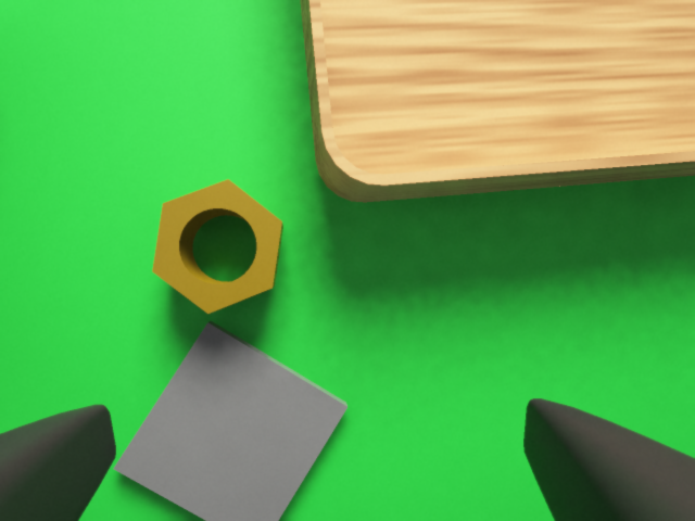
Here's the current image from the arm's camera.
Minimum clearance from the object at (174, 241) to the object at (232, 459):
0.2 inches
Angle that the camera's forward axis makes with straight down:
7°
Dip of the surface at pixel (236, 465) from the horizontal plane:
0°
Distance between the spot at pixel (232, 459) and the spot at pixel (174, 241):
3.1 inches
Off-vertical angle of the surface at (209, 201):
90°
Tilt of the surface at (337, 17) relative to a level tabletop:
0°
